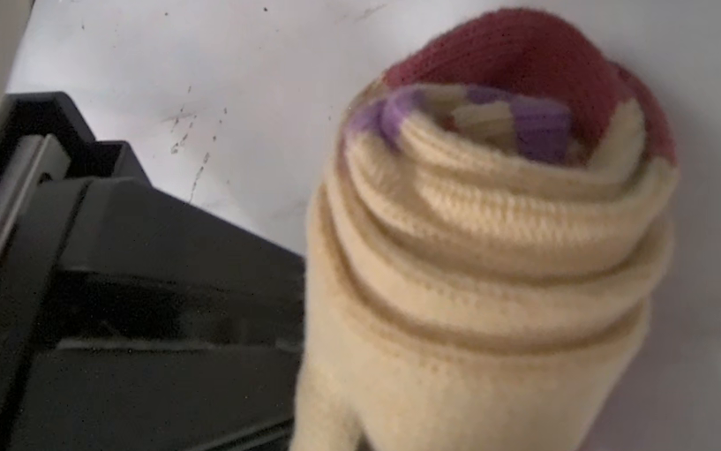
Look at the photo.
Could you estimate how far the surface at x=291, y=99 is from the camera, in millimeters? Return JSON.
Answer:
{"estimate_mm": 188}
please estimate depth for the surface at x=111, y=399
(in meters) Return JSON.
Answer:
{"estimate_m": 0.11}
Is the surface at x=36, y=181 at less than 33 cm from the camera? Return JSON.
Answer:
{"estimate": true}
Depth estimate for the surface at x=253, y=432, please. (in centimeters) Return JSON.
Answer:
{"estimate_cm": 12}
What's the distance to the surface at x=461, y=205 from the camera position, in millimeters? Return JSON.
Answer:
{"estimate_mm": 71}
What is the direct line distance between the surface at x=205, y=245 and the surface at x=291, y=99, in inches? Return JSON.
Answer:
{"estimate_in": 3}
